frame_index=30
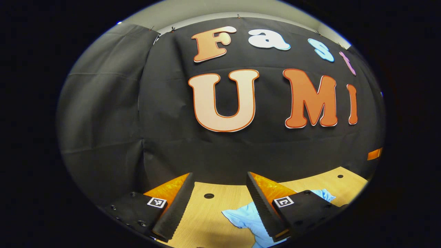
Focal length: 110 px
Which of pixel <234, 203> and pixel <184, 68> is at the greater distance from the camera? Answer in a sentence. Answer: Of pixel <234, 203> and pixel <184, 68>, the camera is farther from pixel <184, 68>.
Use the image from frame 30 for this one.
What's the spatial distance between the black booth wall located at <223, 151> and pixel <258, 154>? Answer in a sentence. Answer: The black booth wall located at <223, 151> and pixel <258, 154> sit about 17.7 cm from each other.
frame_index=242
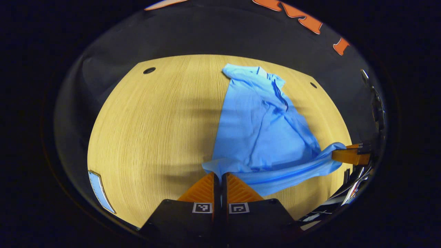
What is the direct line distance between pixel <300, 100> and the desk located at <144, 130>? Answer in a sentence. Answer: A straight line from pixel <300, 100> to the desk located at <144, 130> would be 50.3 cm long.
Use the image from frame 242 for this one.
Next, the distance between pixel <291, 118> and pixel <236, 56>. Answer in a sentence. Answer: The direct distance between pixel <291, 118> and pixel <236, 56> works out to 45.3 cm.
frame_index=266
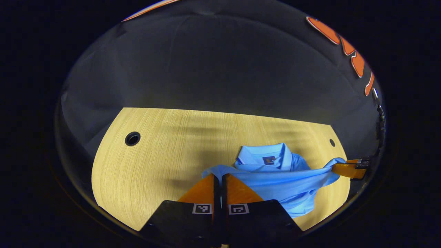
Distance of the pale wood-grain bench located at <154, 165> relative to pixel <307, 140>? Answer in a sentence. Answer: The Euclidean distance from pixel <307, 140> to the pale wood-grain bench located at <154, 165> measures 54.5 cm.
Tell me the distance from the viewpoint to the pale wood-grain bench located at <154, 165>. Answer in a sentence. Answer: The pale wood-grain bench located at <154, 165> sits 22.3 cm from the camera.
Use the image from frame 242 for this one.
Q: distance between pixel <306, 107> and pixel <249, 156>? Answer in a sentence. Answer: The vector from pixel <306, 107> to pixel <249, 156> has a length of 31.5 cm.
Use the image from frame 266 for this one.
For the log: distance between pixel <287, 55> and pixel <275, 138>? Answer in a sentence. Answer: The direct distance between pixel <287, 55> and pixel <275, 138> works out to 29.6 cm.
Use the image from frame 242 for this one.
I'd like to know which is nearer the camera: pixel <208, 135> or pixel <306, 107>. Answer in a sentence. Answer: Looking at pixel <208, 135> and pixel <306, 107>, what sits nearer the lens is pixel <208, 135>.
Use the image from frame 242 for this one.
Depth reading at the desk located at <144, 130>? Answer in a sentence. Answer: The desk located at <144, 130> appears at a camera distance of 20.7 cm.
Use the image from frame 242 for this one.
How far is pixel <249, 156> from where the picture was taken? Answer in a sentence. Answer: The camera is separated from pixel <249, 156> by 19.7 cm.
